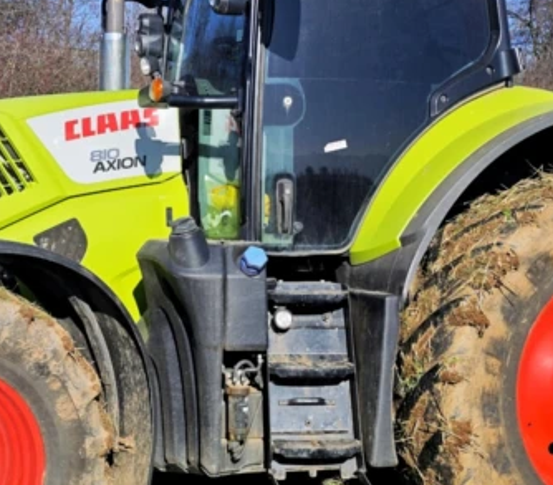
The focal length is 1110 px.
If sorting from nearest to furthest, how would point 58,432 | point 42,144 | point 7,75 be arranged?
1. point 58,432
2. point 42,144
3. point 7,75

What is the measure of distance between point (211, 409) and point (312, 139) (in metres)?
1.11

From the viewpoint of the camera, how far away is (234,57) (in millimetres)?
4378

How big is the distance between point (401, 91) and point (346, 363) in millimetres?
1097

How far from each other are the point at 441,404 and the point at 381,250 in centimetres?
62

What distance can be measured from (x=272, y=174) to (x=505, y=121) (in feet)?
2.98

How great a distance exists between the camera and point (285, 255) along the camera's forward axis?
167 inches

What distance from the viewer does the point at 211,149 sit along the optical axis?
175 inches

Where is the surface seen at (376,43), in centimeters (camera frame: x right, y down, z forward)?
(38, -77, 440)

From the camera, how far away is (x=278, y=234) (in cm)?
423

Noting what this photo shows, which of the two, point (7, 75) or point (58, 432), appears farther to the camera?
point (7, 75)

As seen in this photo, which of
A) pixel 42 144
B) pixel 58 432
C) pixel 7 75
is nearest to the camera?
pixel 58 432

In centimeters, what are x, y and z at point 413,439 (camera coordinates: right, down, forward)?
(47, 69, 399)

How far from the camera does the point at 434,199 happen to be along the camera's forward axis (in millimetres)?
4113

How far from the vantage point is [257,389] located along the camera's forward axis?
4.08 metres

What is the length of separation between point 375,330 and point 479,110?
1049 millimetres

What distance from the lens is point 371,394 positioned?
4.07 metres

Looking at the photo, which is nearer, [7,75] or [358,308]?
[358,308]

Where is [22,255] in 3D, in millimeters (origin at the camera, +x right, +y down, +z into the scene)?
(-847, 44, 3636)

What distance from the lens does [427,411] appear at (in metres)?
3.94

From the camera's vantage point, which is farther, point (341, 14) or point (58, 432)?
point (341, 14)

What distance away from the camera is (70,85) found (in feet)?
37.0

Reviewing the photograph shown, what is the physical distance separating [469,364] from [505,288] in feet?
1.00
